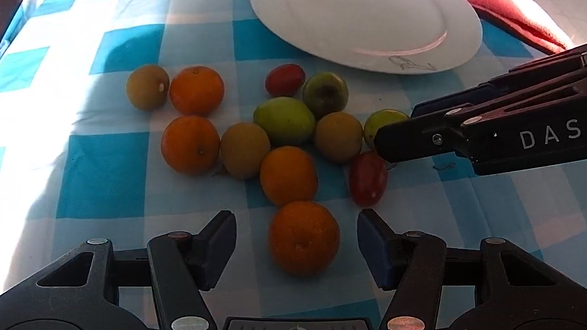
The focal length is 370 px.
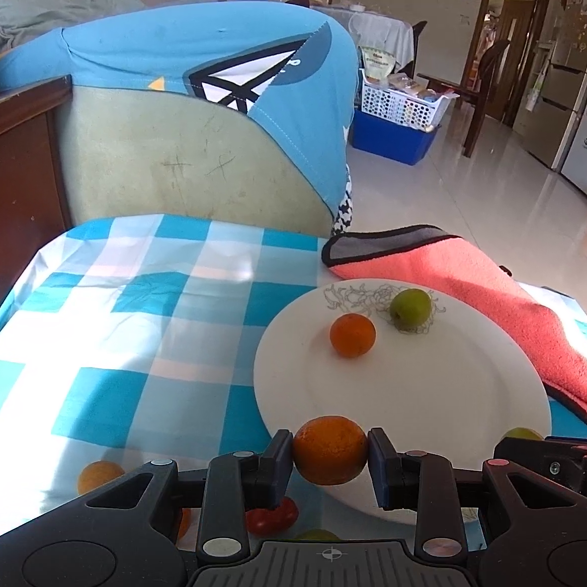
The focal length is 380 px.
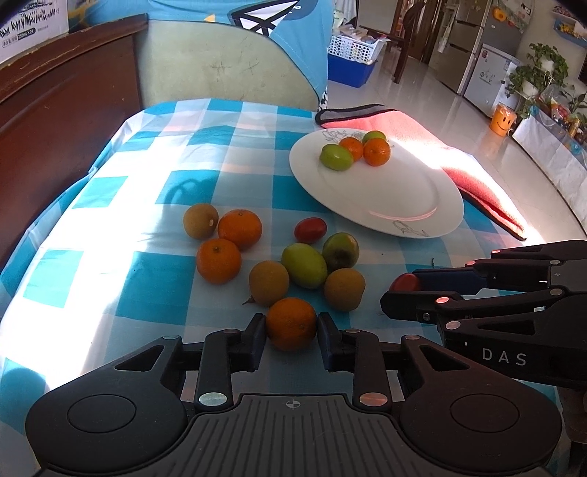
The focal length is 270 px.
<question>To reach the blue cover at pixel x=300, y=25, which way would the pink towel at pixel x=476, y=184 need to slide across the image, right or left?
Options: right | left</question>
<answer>left</answer>
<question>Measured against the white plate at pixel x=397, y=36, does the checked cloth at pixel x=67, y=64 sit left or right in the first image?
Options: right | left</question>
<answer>left</answer>
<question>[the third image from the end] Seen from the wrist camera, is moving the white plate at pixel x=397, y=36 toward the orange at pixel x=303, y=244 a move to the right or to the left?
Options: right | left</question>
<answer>left</answer>
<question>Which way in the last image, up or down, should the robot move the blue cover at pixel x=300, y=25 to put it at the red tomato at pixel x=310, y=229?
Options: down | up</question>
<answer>down</answer>
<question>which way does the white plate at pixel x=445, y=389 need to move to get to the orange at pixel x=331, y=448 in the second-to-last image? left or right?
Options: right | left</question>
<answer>left</answer>
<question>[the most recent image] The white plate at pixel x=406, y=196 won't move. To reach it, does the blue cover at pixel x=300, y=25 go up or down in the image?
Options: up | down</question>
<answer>down</answer>
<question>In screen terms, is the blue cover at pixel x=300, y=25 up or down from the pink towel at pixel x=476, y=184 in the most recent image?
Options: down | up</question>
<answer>up</answer>
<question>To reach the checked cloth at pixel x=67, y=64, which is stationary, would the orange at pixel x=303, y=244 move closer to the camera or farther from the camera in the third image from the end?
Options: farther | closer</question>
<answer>farther</answer>
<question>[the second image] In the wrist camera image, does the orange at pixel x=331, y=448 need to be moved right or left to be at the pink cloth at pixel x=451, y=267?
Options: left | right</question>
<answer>right</answer>
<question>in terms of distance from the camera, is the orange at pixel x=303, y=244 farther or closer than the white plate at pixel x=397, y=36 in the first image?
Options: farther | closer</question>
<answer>closer</answer>
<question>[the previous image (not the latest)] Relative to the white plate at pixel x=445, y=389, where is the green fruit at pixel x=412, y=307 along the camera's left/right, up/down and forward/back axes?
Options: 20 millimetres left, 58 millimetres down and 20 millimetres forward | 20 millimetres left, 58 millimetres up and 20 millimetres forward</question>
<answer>20 millimetres left, 58 millimetres up and 20 millimetres forward</answer>
